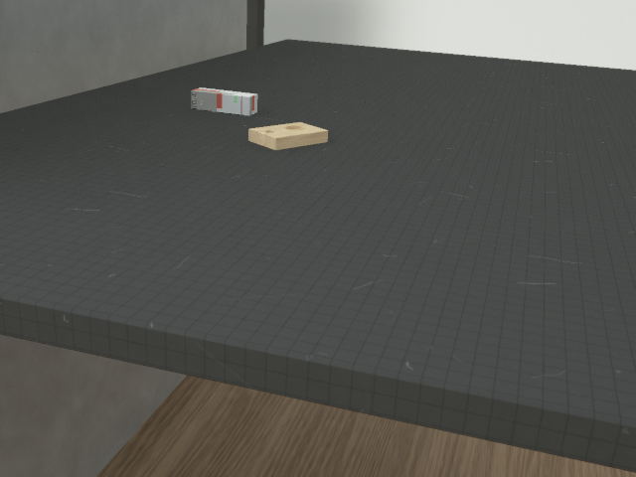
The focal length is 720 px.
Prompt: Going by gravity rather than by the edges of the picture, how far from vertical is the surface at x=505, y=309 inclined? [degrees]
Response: 90

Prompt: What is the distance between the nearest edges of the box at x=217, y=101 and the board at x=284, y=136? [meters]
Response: 0.114

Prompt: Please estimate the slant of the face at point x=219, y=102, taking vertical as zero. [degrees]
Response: 0

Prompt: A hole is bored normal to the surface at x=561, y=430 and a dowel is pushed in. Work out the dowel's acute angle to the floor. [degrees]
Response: 0

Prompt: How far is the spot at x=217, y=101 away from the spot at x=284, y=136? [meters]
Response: 0.216

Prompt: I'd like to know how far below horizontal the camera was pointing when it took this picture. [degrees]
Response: 21

